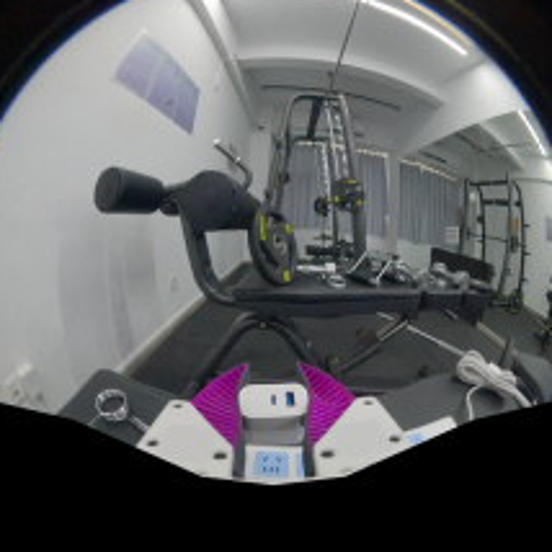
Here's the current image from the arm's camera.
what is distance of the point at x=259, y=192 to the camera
3656 mm
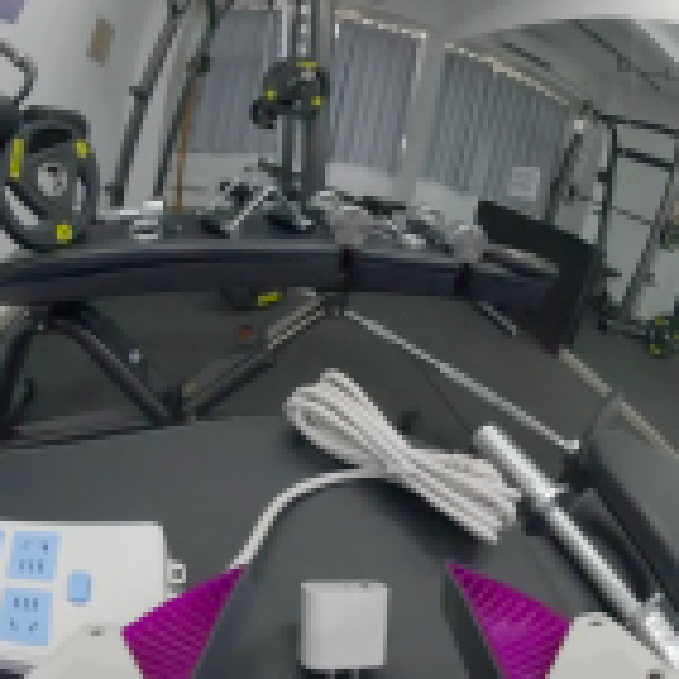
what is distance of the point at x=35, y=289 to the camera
544 mm
